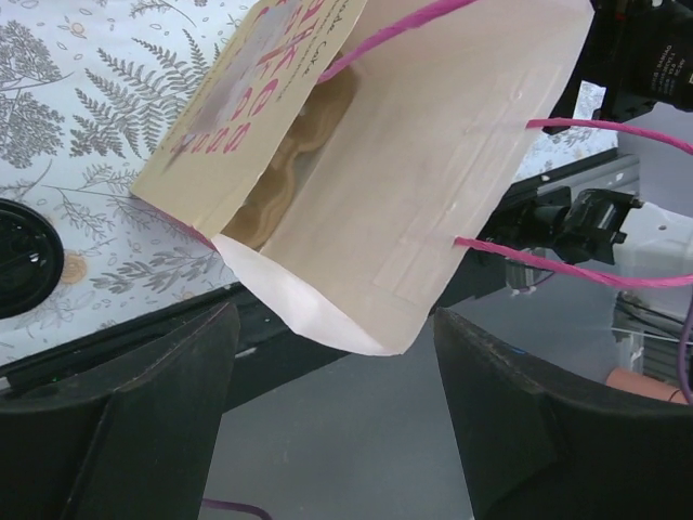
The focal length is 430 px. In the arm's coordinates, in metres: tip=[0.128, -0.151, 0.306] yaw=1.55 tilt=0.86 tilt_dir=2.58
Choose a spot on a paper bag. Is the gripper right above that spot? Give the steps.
Paper bag: pixel (413, 168)
Going straight down, the gripper lands at: (286, 291)
Offset right in the picture ≈ 0.114 m
Offset up in the picture ≈ 0.057 m
Picture right, in the arm's axes = (cos(yaw), sin(yaw)) = (cos(1.55), sin(1.55)) = (0.021, 1.000)
Picture up, in the arm's axes = (-sin(yaw), cos(yaw)) = (-1.000, 0.021)
Move = offset right × picture right + offset up × picture up = 0.114 × (0.021, 1.000) + 0.057 × (-1.000, 0.021) = (-0.055, 0.115) m
New position = tip + move = (0.128, -0.151) + (-0.055, 0.115) = (0.073, -0.036) m
Length of the move = √((-0.055)² + 0.115²) = 0.127 m
Lined up (within 0.02 m)? 0.127 ≥ 0.02, so no
